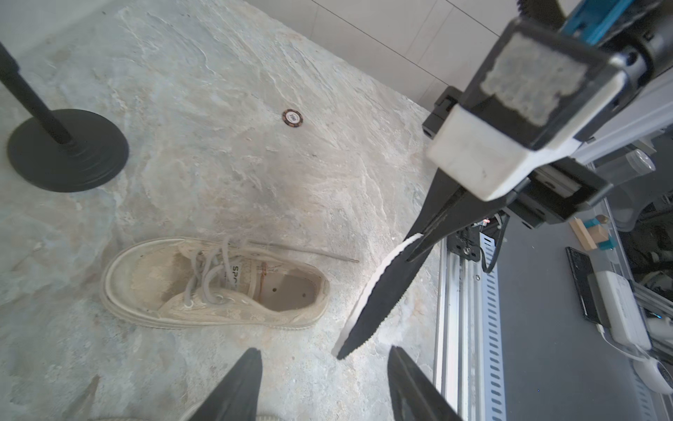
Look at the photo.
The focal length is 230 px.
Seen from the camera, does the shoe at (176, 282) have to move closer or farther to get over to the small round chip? farther
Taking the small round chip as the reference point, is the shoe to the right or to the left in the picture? left
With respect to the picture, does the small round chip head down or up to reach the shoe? down
